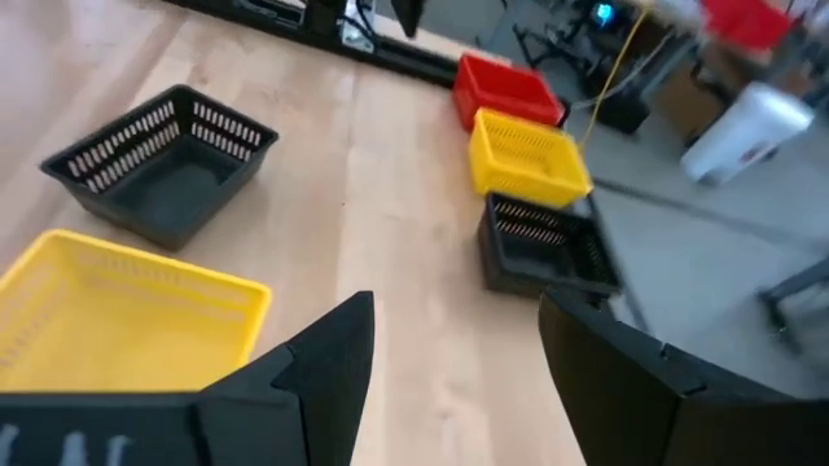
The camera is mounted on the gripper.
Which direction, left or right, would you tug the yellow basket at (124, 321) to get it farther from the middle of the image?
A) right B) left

B) left

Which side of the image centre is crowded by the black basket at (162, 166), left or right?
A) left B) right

A) left

